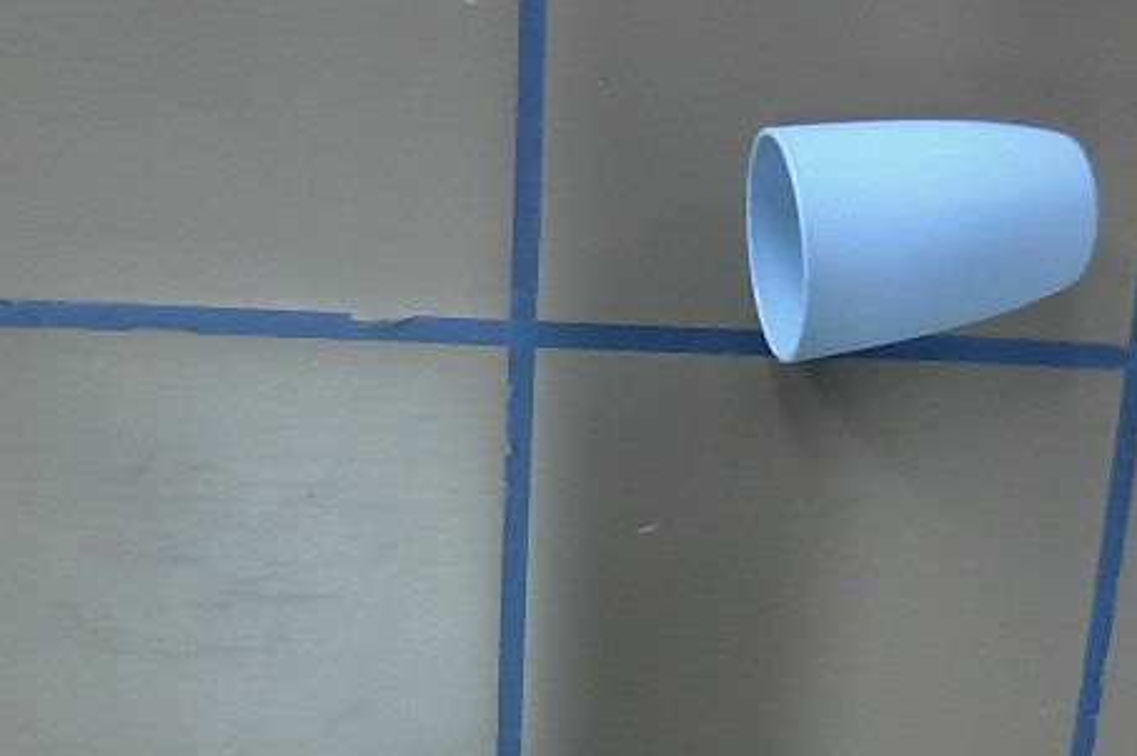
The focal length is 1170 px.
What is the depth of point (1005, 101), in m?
0.43
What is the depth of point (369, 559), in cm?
45.6
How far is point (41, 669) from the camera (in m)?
0.46
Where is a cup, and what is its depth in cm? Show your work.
Location: (897, 231)
Endpoints: (751, 246), (1096, 224)
Apparent size = √((1096 - 751)² + (246 - 224)²) = 346 px
Physical size ≈ 11.7 cm
Distance from the camera = focal length × physical size / apparent size = 1170 × 11.7 / 346 = 39.6 cm
